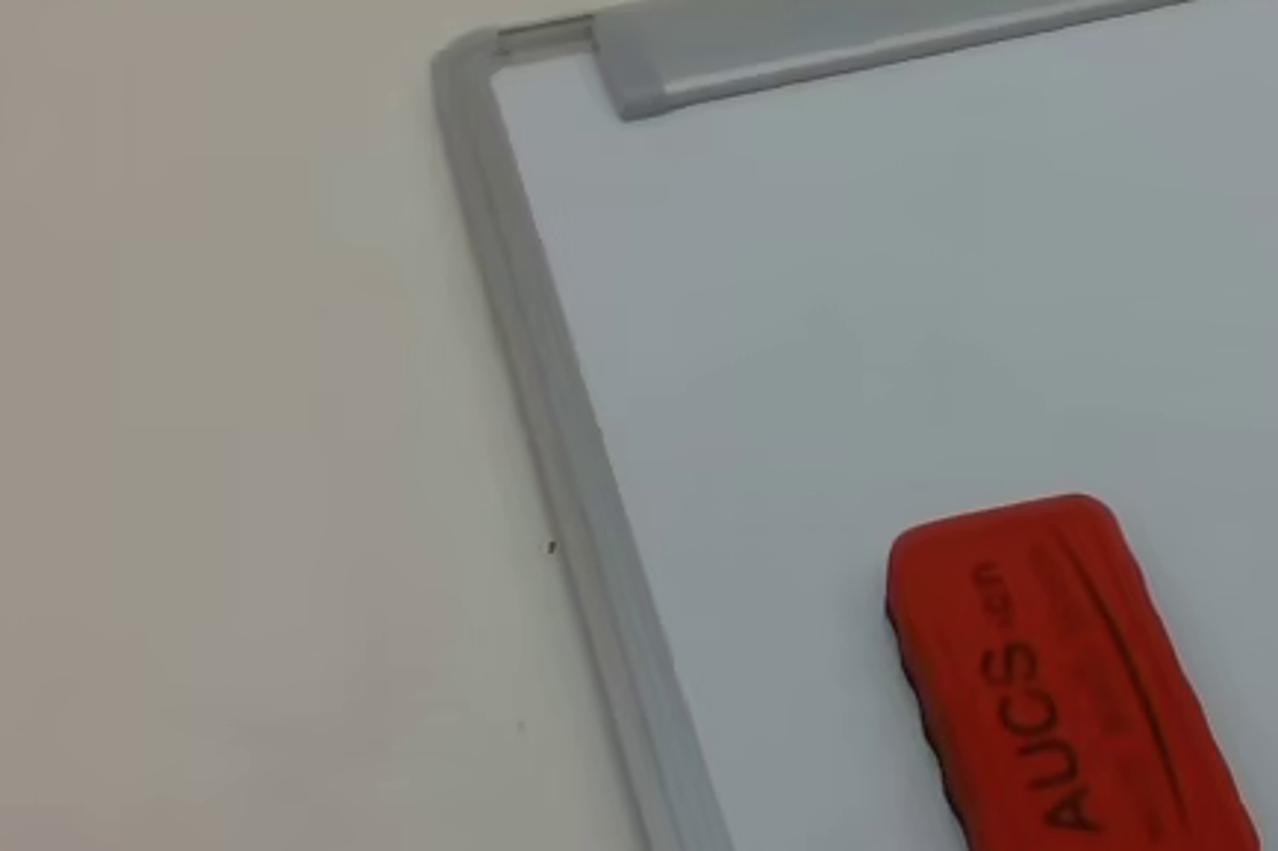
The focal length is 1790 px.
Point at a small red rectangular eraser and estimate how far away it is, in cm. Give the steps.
Pixel: (1093, 796)
Endpoints: (944, 769), (1187, 686)
Size in pixels = √((1187 - 944)² + (769 - 686)²) = 257 px
Physical size ≈ 5.1 cm
Distance from the camera = focal length × physical size / size in pixels = 1790 × 5.1 / 257 = 35.5 cm
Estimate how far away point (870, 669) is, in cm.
37.0
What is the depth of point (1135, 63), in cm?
46.8
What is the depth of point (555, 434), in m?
0.399
